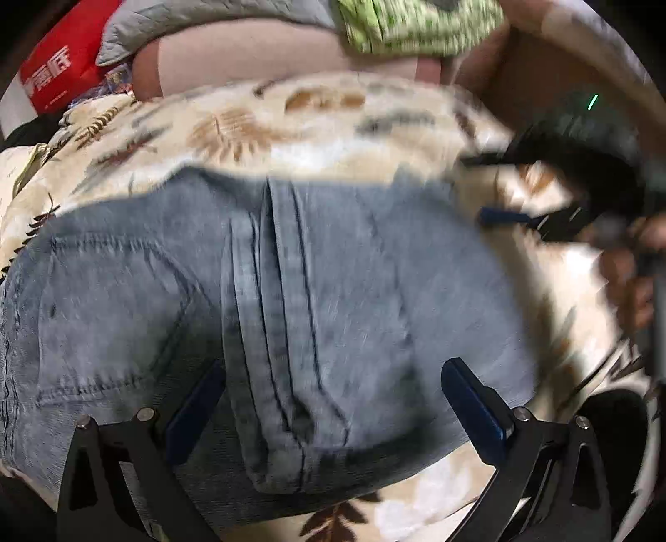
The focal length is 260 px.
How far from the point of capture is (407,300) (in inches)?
5.85

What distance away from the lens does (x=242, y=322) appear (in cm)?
12.9

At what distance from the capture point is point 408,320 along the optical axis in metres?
0.14

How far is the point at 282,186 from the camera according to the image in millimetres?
169

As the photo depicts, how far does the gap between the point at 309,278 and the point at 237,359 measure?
59 mm

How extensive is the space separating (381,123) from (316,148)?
13.0cm

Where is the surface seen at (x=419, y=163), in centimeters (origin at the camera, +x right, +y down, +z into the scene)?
(9.8, -13.7, 25.1)

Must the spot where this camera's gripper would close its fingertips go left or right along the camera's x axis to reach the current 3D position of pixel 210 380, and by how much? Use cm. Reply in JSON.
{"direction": "left", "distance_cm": 5.0}

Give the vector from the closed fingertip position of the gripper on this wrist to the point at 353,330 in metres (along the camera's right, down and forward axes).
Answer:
(0.012, -0.011, 0.004)

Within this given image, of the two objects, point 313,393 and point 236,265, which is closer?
point 313,393

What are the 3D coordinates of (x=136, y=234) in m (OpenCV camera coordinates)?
(-0.139, -0.037, 0.140)

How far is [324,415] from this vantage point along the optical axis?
0.11m

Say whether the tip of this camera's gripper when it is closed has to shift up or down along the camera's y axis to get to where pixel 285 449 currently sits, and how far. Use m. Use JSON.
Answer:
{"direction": "down", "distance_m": 0.040}

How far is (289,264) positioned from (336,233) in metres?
0.04

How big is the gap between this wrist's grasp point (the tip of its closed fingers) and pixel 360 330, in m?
0.02

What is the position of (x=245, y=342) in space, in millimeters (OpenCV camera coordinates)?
(-44, 29, 124)

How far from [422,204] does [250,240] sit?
0.14 m

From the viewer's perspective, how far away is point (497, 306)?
155 mm

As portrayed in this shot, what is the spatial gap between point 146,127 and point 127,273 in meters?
0.31

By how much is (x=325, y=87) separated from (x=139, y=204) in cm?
39.7

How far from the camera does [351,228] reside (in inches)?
6.51

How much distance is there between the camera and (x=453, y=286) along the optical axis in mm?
158

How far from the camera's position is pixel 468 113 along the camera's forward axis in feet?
1.34

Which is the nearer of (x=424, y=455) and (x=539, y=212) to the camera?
(x=424, y=455)

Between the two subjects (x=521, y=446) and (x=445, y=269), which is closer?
(x=521, y=446)

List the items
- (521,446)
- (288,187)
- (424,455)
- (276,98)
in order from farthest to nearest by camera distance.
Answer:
(276,98) → (288,187) → (424,455) → (521,446)

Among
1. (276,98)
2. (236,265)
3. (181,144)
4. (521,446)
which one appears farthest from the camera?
(276,98)
